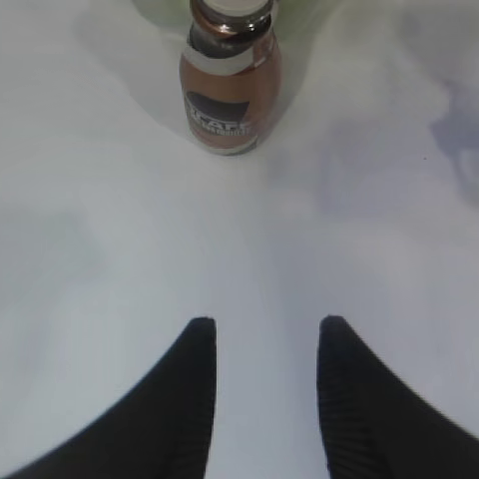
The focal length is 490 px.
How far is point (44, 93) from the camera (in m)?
0.344
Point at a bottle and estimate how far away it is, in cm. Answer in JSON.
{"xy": [232, 60], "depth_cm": 23.0}
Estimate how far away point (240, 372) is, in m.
0.321
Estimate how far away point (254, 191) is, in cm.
34.2
